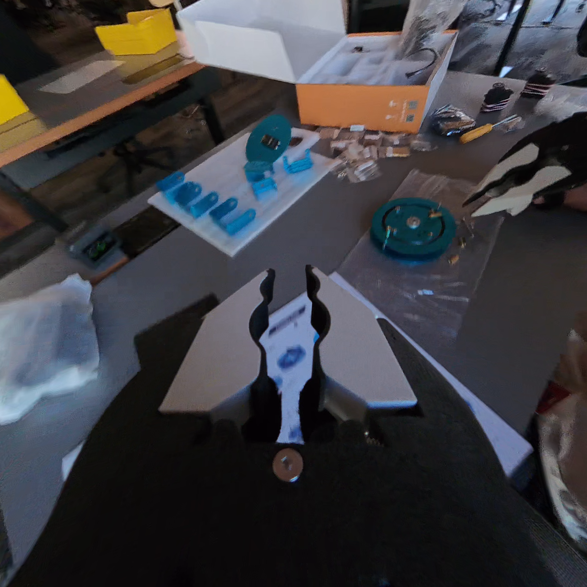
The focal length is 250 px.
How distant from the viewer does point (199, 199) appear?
503mm

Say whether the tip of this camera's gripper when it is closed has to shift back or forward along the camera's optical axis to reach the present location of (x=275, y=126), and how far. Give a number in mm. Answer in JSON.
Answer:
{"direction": "forward", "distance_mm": 374}

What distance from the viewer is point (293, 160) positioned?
527 mm

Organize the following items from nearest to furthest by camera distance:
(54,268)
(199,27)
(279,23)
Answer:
1. (54,268)
2. (199,27)
3. (279,23)

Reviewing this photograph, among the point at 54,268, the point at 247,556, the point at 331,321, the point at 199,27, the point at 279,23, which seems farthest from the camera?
the point at 279,23

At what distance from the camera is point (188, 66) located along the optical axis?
97.4 centimetres

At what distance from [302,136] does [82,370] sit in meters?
0.597

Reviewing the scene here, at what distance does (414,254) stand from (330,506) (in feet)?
1.187

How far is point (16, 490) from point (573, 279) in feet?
2.351

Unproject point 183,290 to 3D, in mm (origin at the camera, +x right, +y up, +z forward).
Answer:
(-176, 5, 394)

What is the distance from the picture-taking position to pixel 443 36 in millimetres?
606

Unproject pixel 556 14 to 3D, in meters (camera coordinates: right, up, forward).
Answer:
(2.837, 3.012, 2.659)

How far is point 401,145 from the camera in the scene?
52.4 cm

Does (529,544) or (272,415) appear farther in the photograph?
(272,415)

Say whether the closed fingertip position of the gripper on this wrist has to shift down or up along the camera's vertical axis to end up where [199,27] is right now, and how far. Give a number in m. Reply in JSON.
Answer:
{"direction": "up", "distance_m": 0.584}

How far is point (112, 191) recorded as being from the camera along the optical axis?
1833 millimetres

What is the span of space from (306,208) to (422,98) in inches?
12.56

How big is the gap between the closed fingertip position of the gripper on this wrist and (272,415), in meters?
0.199

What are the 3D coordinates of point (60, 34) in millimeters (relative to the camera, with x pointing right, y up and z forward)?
(-3706, 4125, 3921)

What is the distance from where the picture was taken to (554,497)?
0.317 m

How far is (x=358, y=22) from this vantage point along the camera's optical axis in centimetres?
193.2

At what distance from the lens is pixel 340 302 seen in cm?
10.4

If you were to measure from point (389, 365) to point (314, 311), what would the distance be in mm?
43

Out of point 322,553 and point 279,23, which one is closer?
point 322,553

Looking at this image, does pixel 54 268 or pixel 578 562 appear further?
pixel 54 268

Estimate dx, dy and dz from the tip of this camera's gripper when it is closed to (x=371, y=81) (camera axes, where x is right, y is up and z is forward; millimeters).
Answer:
(180, 475, 416)

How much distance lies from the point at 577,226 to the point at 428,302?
0.267m
